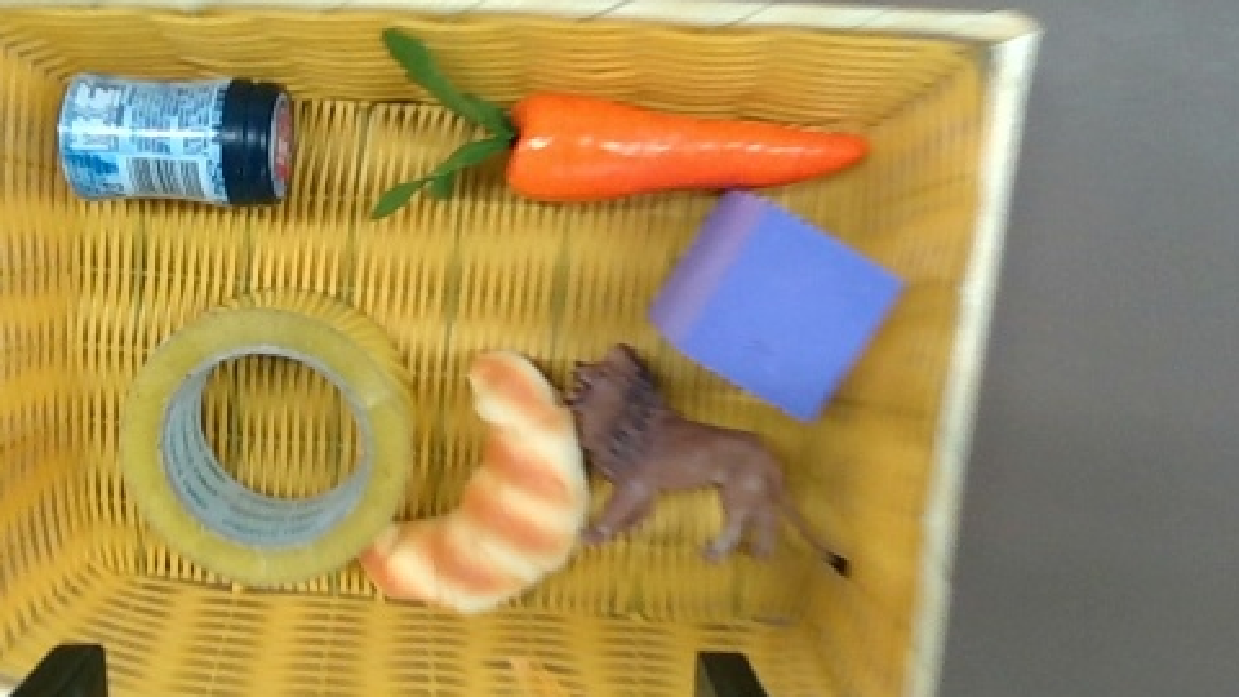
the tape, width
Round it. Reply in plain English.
Width-wise, the tape comes in at 0.11 meters.

